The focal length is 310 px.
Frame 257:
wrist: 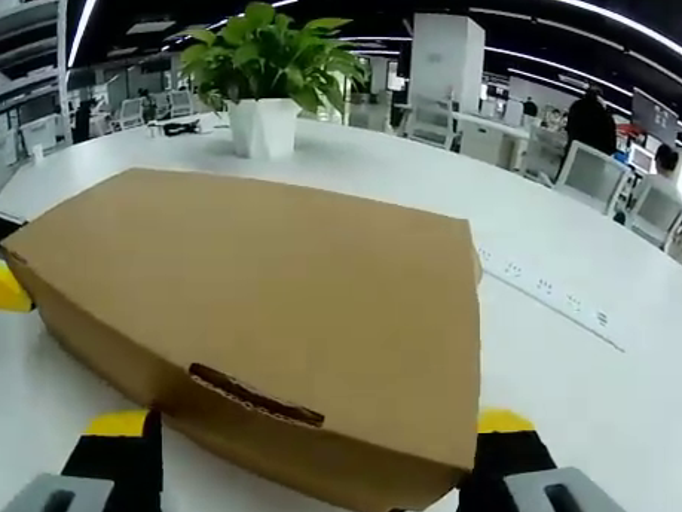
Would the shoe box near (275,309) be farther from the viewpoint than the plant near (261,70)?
No.
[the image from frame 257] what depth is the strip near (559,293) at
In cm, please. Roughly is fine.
About 29cm.
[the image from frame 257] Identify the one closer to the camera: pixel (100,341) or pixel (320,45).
Pixel (100,341).
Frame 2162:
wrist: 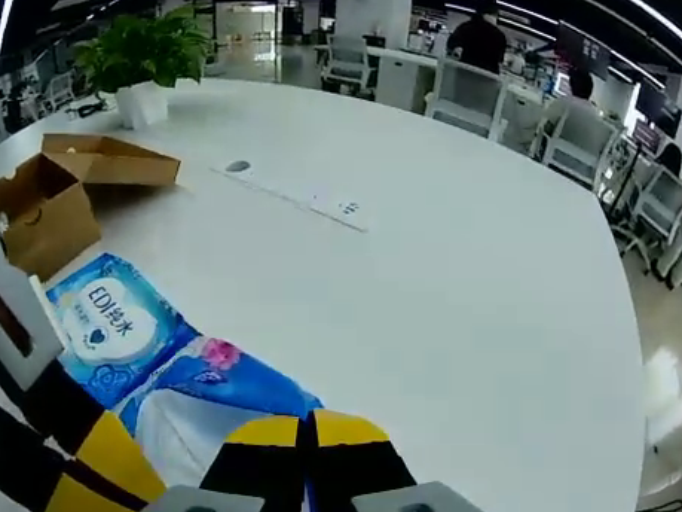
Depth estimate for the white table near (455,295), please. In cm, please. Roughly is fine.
About 32cm.
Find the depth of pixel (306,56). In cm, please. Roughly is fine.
About 480cm.
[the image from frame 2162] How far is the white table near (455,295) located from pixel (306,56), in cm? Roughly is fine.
About 582cm.
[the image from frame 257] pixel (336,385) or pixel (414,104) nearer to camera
Pixel (336,385).
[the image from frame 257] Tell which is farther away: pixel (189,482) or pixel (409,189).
Pixel (409,189).
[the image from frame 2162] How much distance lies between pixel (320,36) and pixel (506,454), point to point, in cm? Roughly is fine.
About 628cm.
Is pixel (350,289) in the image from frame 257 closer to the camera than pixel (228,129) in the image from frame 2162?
Yes.
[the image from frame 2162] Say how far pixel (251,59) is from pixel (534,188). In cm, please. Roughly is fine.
About 577cm.
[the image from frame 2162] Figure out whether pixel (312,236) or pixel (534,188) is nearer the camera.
Pixel (312,236).
